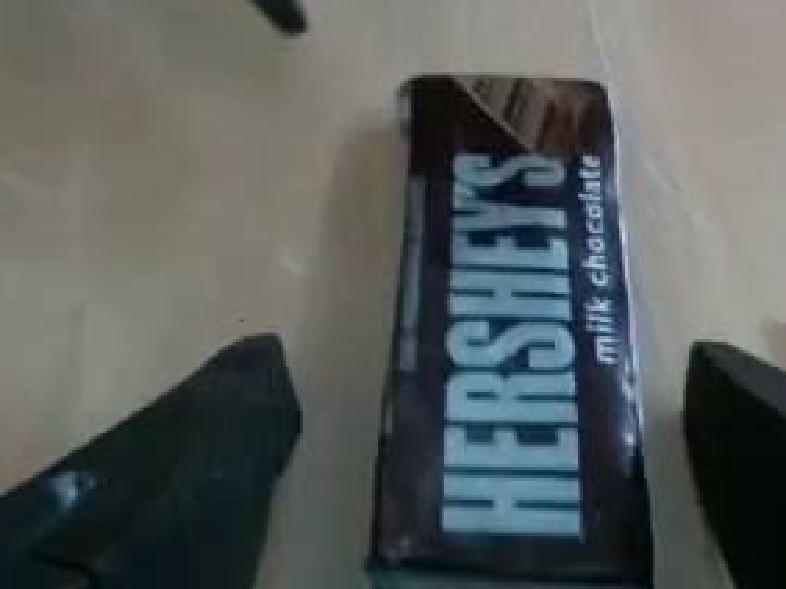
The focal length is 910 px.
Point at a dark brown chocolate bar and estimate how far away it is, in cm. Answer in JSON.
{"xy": [512, 518], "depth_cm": 8.9}
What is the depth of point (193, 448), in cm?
7.7
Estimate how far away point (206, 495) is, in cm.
7.8
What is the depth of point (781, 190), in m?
0.130
